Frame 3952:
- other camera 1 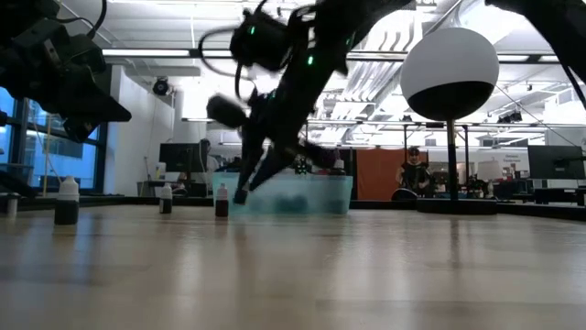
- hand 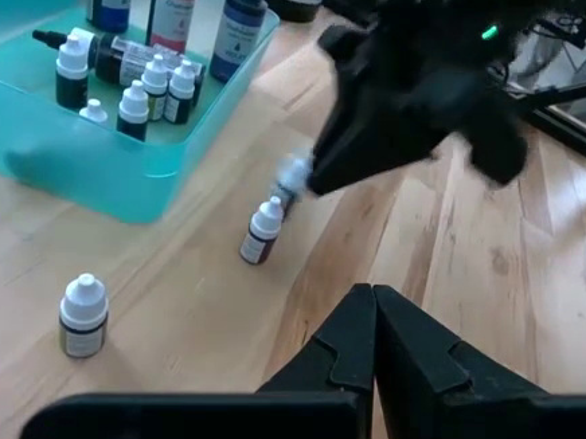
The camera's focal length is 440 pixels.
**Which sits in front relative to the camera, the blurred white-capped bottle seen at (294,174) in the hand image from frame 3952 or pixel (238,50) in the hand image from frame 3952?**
blurred white-capped bottle seen at (294,174) in the hand image from frame 3952

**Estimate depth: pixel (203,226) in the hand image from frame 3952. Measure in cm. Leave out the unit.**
29.3

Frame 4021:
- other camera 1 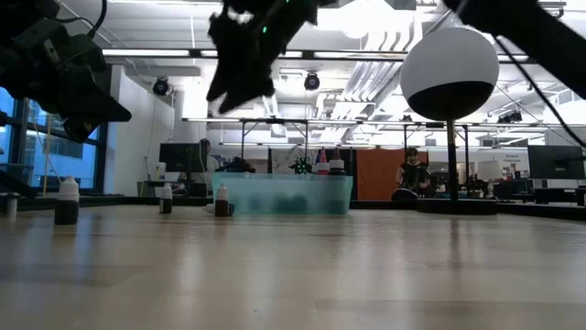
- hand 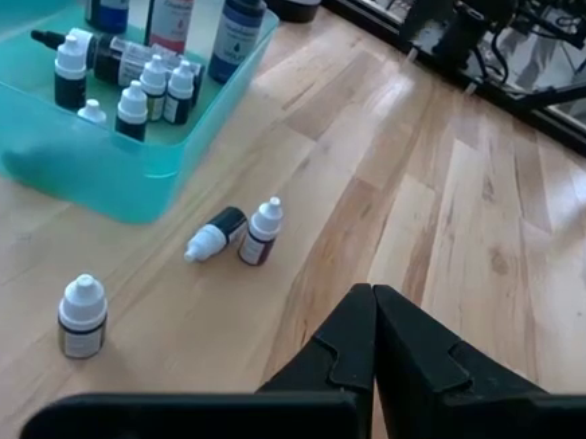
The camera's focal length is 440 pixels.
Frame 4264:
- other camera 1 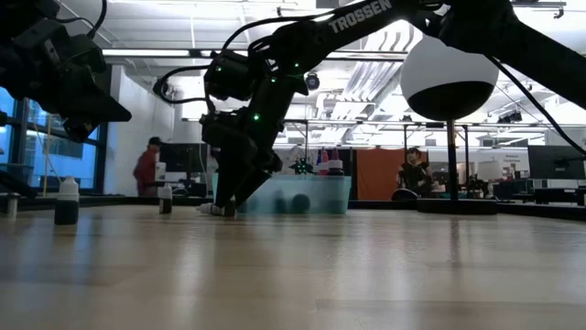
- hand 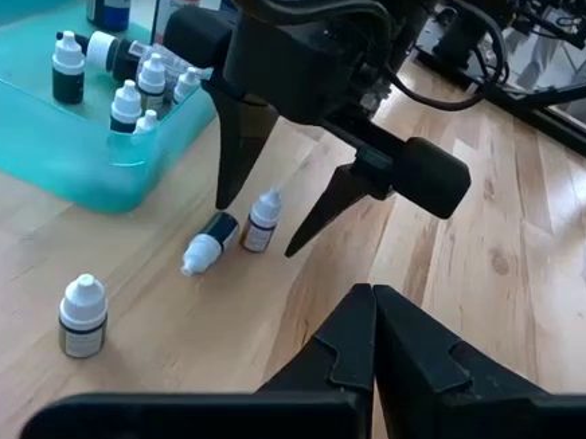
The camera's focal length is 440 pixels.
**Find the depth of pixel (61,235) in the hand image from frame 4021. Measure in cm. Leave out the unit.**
25.4

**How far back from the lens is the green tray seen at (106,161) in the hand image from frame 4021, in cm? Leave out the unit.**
24.7

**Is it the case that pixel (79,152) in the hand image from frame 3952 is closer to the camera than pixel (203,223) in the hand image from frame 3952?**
yes

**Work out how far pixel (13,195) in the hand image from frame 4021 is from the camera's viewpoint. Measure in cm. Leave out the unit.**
26.3

